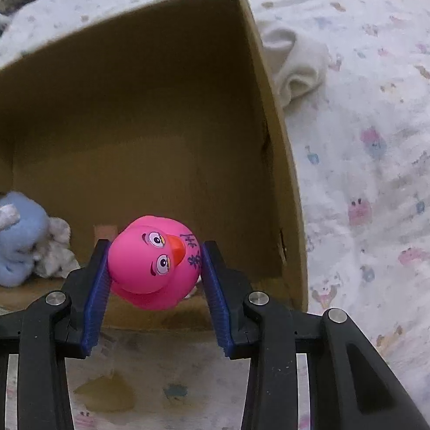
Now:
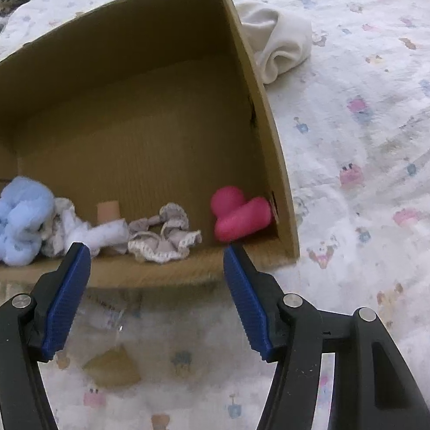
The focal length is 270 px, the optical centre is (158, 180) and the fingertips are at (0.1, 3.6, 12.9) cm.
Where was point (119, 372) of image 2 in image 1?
[111, 399]
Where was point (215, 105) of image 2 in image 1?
[225, 130]
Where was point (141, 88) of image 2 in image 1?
[147, 106]
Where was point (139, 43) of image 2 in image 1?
[148, 59]
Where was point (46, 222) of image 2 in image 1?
[39, 242]
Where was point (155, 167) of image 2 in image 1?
[157, 192]
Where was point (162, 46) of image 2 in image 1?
[172, 63]
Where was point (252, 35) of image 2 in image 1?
[268, 56]
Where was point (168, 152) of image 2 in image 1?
[171, 178]
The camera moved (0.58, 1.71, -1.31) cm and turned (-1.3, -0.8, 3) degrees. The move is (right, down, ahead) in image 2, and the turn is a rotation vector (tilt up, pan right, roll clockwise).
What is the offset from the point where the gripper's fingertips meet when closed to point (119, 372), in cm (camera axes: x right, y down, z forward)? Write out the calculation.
In image 1: (111, 399)
Lens distortion: too large to triangulate
Depth ≈ 17.4 cm
Right of the camera ≈ -3.1 cm
Down from the camera ≈ 15.4 cm
From the fingertips = (right, down, depth) - fingertips = (-3.1, 15.4, 17.4) - (0.1, 3.6, 12.9) = (-3.2, 11.8, 4.5) cm
Is that point where the fingertips would close? no
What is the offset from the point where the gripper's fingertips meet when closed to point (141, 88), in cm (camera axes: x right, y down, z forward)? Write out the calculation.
In image 1: (147, 106)
Lens distortion: too large to triangulate
Depth ≈ 25.9 cm
Right of the camera ≈ -1.7 cm
Down from the camera ≈ -9.2 cm
From the fingertips = (right, down, depth) - fingertips = (-1.7, -9.2, 25.9) - (0.1, 3.6, 12.9) = (-1.8, -12.8, 13.0) cm
Is that point where the fingertips would close? no
